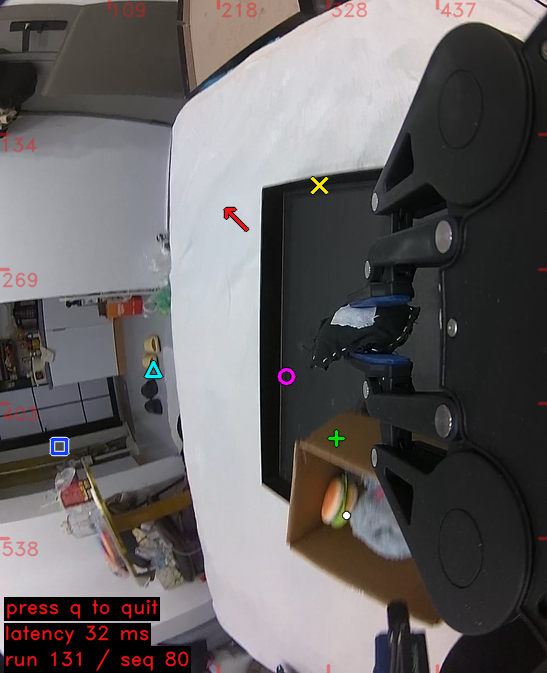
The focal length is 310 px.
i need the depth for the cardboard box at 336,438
26.0cm

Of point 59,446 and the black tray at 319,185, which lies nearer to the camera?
The black tray at 319,185

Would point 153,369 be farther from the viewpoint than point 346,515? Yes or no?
Yes

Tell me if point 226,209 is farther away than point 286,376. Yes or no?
Yes

